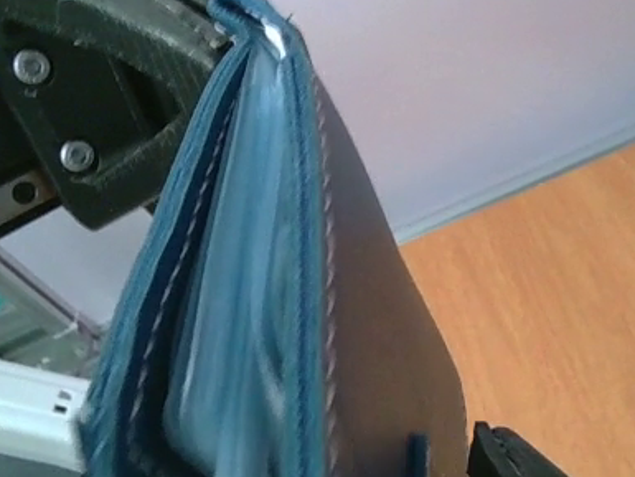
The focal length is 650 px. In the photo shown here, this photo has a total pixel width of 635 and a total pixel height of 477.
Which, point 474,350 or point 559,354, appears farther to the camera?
point 474,350

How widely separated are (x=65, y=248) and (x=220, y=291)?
2.433 ft

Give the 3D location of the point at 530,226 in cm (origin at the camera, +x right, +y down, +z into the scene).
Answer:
(20.1, -1.1, 61.2)

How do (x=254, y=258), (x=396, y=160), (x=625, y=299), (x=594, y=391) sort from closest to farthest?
(x=254, y=258)
(x=594, y=391)
(x=625, y=299)
(x=396, y=160)

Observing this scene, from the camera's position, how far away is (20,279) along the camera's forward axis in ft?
2.493

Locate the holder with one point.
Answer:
[358,335]

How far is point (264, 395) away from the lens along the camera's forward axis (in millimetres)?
62

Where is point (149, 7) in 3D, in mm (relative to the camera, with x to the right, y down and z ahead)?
(-28, -38, 106)

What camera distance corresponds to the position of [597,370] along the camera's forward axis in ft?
1.603

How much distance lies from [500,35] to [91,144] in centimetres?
54.0

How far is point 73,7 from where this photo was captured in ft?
0.370

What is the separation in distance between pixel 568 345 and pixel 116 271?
512 mm

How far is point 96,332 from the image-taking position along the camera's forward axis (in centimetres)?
83.2

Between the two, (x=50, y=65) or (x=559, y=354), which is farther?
(x=559, y=354)

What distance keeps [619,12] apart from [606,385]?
35.1 centimetres

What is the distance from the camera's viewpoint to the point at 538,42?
615 mm

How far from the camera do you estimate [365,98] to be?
0.642 metres

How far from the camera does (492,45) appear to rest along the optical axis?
61.5 cm
